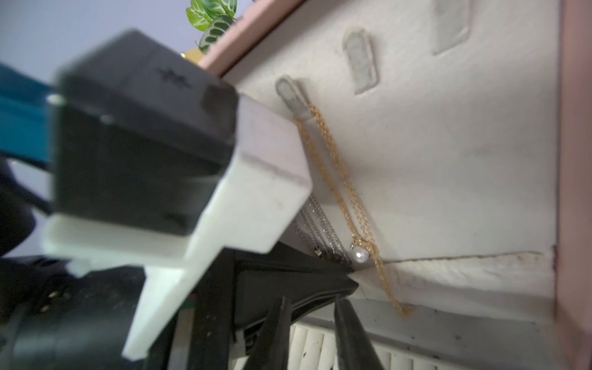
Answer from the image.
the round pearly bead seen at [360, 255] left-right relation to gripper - Right.
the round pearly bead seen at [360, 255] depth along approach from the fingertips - 4.4 cm.
